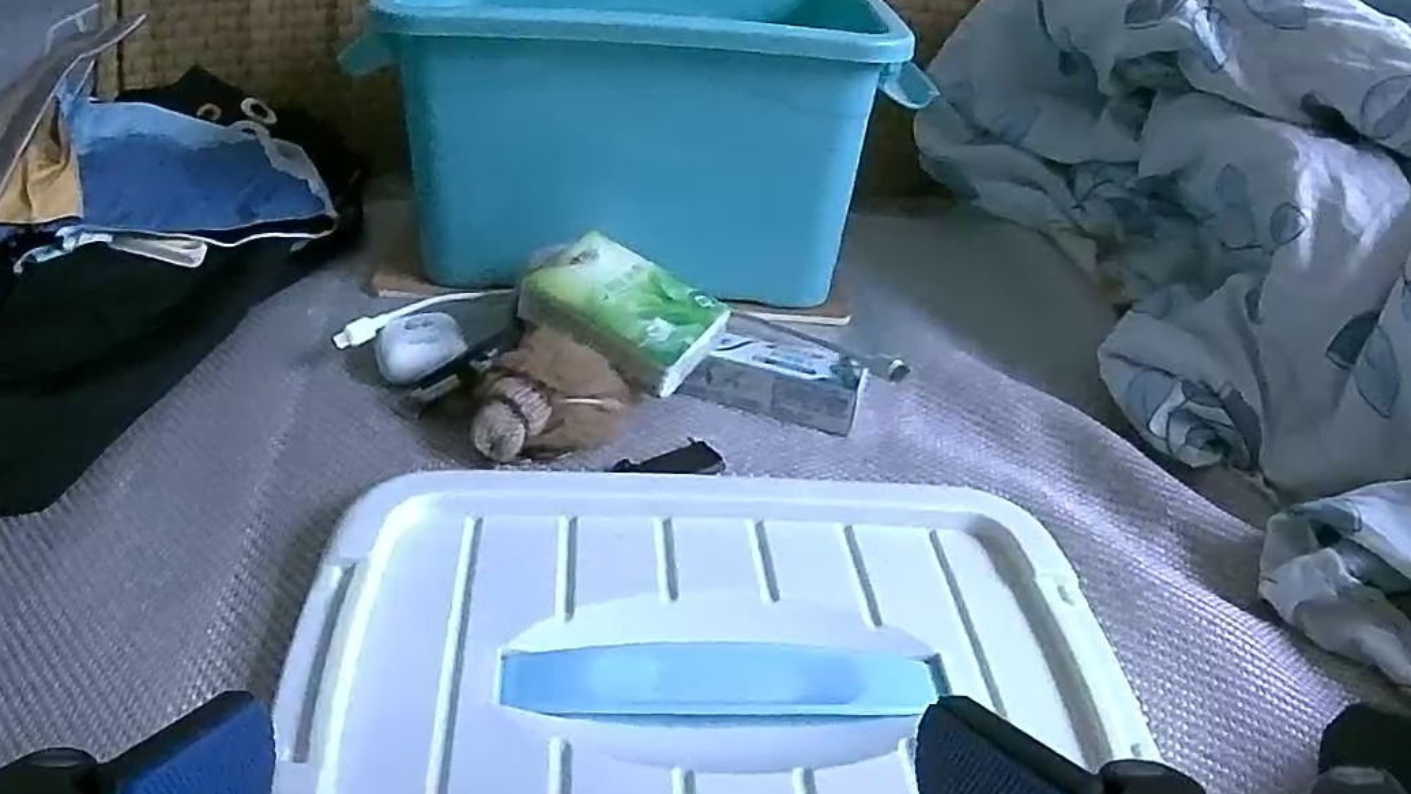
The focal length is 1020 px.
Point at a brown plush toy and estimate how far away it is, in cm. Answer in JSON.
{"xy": [550, 395], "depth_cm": 39.7}
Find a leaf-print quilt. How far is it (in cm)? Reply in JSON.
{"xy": [1314, 161], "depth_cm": 37.3}
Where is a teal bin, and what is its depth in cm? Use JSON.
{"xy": [678, 106], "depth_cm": 45.9}
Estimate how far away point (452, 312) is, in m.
0.506
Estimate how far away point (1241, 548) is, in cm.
36.3
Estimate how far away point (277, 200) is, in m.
0.532
